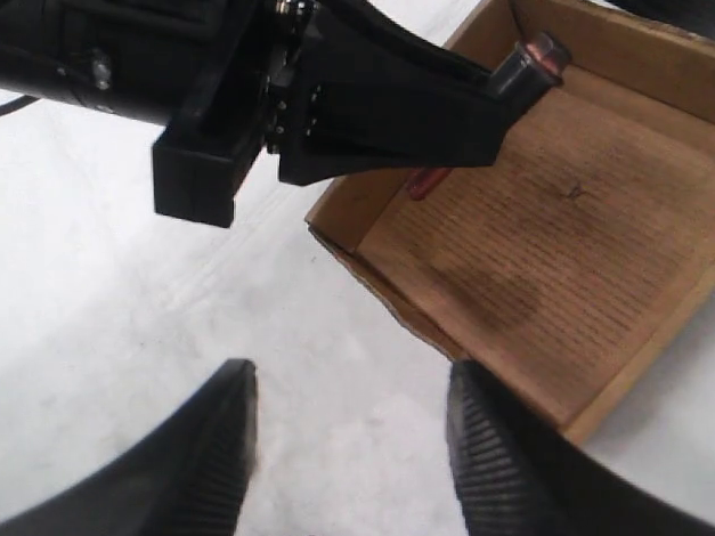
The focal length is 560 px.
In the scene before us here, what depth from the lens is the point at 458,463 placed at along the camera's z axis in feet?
0.37

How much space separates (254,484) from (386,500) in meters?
0.07

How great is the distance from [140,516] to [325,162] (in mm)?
141

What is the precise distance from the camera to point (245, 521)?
28.5 centimetres

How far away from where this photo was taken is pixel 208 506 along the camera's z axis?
0.09 m

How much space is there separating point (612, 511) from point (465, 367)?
0.05m

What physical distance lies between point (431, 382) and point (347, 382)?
4.4cm

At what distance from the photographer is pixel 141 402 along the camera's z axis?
0.34m

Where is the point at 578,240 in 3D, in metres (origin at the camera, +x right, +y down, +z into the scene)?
(0.102, -0.013, 0.259)

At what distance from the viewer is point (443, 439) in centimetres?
25.8

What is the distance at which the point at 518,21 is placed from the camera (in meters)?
0.29

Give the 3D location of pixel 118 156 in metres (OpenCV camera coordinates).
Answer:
(-0.180, -0.084, 0.421)

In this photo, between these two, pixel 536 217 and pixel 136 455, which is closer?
pixel 136 455

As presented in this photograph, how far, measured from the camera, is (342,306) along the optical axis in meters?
0.30

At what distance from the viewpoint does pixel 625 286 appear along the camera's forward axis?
0.804 feet

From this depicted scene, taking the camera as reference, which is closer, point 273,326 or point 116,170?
point 273,326

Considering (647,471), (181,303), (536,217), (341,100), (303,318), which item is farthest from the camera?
(181,303)

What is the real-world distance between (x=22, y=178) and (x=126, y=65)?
365 mm

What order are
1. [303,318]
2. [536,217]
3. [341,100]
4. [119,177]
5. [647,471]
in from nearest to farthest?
[341,100]
[647,471]
[536,217]
[303,318]
[119,177]

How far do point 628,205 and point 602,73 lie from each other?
0.225 feet

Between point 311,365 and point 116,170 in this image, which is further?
point 116,170

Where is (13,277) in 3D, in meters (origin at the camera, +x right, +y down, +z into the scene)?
(-0.259, 0.007, 0.425)

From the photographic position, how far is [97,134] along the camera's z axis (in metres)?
0.44
